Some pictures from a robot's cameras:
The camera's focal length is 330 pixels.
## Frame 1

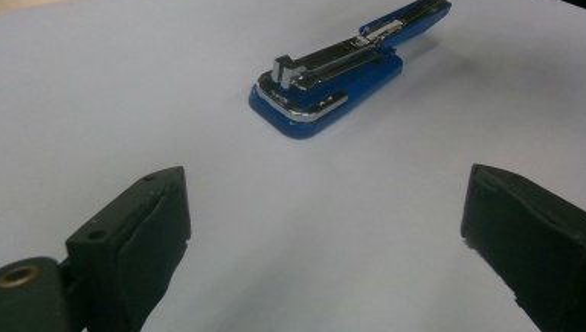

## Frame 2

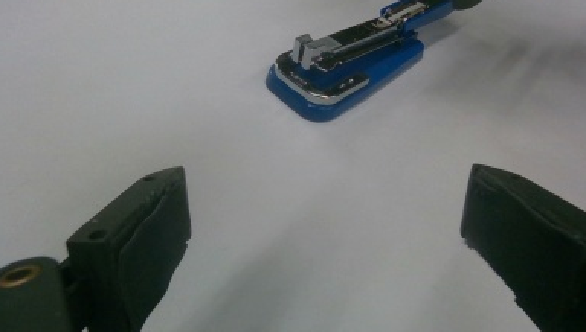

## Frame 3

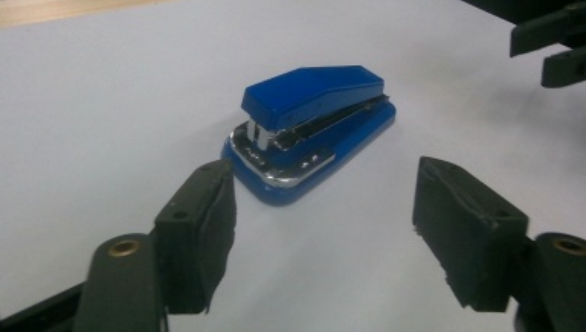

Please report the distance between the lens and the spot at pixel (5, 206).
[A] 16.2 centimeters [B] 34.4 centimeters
[A]
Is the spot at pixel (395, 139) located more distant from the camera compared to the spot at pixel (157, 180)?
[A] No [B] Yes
[B]
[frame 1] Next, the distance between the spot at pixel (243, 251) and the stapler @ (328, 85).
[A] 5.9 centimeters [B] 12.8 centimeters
[B]
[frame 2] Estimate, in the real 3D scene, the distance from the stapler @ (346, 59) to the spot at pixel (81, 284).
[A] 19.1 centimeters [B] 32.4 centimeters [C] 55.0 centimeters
[A]
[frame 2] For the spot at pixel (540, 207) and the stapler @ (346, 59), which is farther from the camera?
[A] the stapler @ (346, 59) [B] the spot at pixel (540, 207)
[A]
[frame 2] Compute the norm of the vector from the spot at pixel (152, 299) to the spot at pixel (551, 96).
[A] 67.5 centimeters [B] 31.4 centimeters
[B]
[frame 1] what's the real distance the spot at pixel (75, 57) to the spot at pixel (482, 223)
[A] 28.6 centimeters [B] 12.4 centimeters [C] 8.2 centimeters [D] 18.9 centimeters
[A]
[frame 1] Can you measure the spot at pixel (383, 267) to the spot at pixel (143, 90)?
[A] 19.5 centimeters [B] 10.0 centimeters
[A]
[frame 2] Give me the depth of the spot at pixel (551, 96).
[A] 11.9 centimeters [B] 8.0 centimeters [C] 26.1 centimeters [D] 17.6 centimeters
[C]
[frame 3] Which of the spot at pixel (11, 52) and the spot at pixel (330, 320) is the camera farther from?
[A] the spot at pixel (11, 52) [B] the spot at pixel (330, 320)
[A]
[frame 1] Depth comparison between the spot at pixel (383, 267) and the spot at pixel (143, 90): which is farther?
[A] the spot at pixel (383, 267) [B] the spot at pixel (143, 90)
[B]
